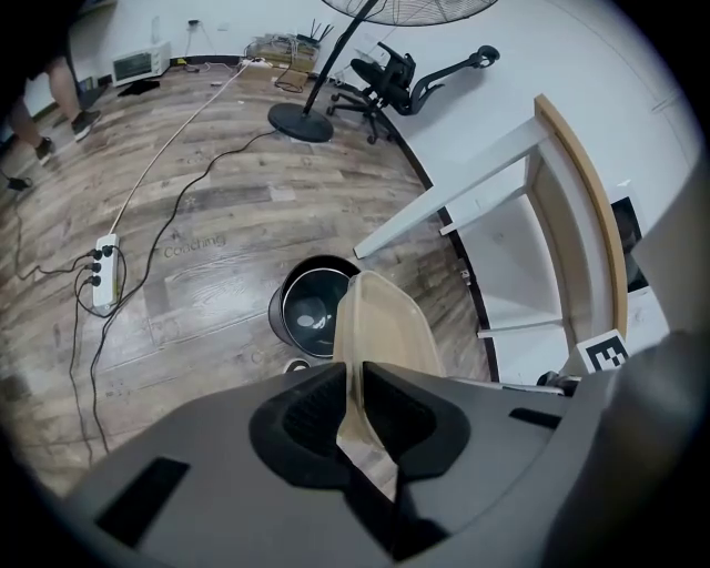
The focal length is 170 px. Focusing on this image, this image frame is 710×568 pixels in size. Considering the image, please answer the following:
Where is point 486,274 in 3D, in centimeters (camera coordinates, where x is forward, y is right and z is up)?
(133.6, 117.2, 6.8)

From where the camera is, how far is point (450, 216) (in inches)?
56.39

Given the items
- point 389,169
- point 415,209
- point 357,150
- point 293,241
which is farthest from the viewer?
point 389,169

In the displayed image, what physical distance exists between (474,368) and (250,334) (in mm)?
1701

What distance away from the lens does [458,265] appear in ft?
4.714

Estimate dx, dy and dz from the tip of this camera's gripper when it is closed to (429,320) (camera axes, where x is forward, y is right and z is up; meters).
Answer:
(0.891, 0.441, -0.184)

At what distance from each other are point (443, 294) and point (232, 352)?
1.247 m

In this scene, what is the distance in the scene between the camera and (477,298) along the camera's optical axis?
143.6cm

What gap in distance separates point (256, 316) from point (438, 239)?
1.411 meters

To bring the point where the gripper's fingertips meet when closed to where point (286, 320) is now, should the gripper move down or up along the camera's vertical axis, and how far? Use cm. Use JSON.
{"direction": "down", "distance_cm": 7.3}

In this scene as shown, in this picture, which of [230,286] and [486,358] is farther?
[486,358]

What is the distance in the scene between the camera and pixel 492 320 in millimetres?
1385

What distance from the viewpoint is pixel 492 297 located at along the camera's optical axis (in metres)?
1.347

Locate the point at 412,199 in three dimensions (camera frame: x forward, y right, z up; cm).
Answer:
(128.6, 44.7, 68.6)

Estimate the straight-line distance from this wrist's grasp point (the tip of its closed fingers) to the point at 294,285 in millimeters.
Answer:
290

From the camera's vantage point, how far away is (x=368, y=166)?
108.0 cm

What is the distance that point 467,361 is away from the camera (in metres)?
1.195

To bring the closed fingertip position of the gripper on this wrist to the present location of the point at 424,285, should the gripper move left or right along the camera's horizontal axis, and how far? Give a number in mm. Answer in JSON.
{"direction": "right", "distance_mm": 418}

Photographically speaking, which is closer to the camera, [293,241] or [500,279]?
[293,241]

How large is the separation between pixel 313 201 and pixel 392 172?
2.888ft

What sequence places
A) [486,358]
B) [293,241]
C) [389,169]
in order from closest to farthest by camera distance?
1. [293,241]
2. [389,169]
3. [486,358]

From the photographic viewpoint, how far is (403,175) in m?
1.338

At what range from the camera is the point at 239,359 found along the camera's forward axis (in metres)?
0.443

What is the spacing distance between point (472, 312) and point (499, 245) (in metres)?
0.649

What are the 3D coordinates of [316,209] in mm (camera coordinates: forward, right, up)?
(735, -189, 336)

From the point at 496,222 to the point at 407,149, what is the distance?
1169 millimetres
